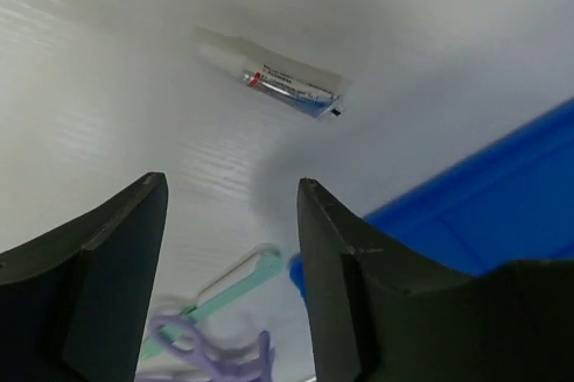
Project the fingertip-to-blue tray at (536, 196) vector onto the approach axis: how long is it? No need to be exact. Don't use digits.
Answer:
one inch
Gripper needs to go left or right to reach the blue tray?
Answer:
right
